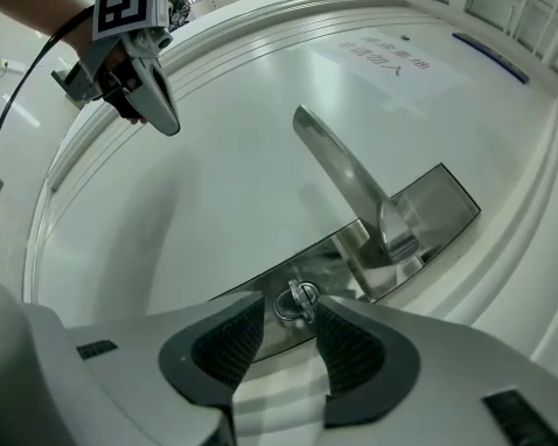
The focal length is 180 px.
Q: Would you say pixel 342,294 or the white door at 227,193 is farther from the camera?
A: The white door at 227,193
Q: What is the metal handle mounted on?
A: It is mounted on a metal plate on a white door.
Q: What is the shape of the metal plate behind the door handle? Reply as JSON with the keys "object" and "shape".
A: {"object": "metal plate", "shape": "long rectangle"}
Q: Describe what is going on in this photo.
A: A wrist or hand-held camera looks at a white door with a shiny metal lever handle and lock, and the gripper's two dark-padded fingers are close to the lock. At the upper left, a hand holds another gripper-like device with a black-and-white square marker on it. A paper sign with red writing is on the door near the top right.
